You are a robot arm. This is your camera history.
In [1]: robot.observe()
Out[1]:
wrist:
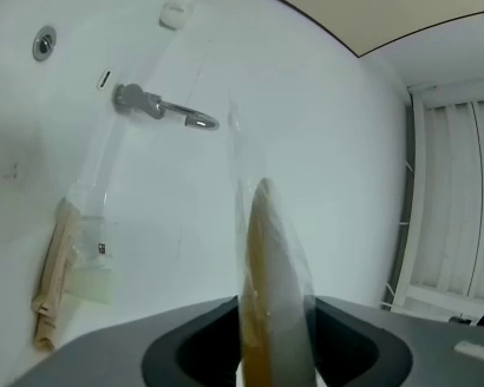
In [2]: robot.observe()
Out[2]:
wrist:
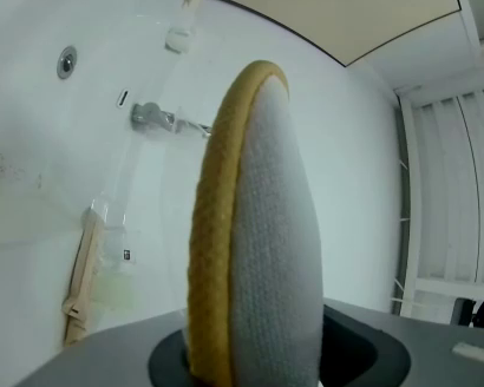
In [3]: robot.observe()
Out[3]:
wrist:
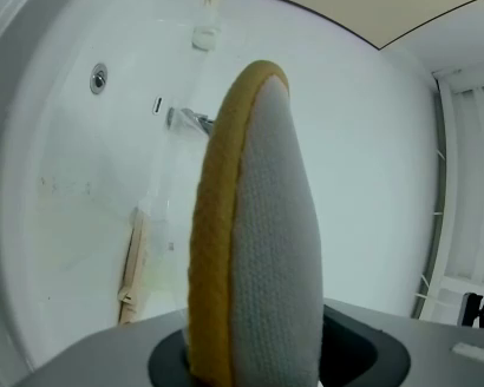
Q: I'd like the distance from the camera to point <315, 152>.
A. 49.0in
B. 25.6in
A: B.
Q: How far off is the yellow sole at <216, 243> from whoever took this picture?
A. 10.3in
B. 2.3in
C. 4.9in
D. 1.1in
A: B.
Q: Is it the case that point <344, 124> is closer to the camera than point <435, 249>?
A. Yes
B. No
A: A.
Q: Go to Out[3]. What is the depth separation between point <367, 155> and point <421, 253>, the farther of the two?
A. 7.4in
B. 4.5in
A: A.
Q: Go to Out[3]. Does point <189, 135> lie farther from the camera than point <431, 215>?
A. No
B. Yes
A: A.
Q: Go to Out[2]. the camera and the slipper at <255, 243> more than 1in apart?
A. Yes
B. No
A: A.
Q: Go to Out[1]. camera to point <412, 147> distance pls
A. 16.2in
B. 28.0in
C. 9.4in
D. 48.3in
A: D.
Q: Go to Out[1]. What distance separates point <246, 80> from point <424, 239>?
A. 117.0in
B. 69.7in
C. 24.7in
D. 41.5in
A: B.
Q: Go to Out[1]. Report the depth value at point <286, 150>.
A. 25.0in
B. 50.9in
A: A.
